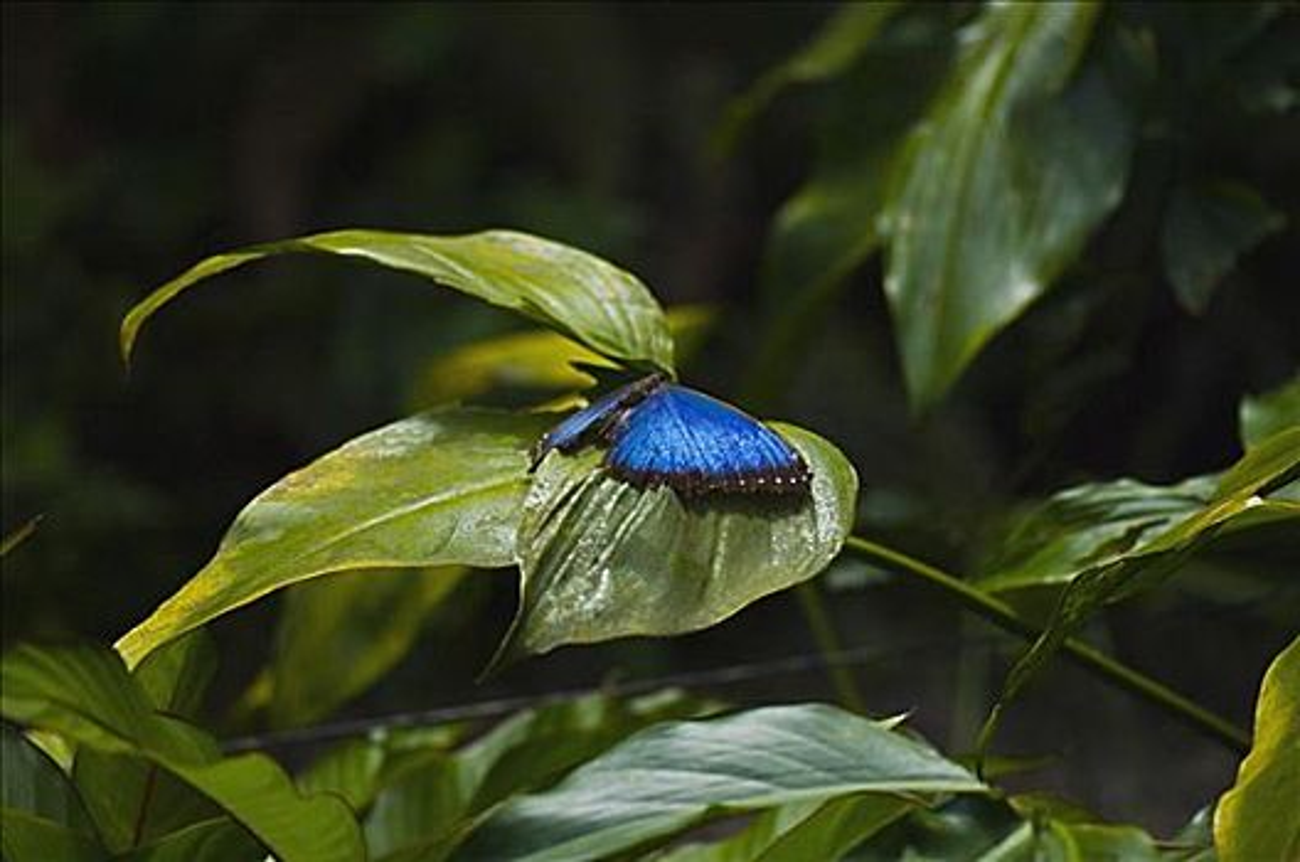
[INFO] the butterfly located at (680, 442) z distance from camera: 1.28 metres
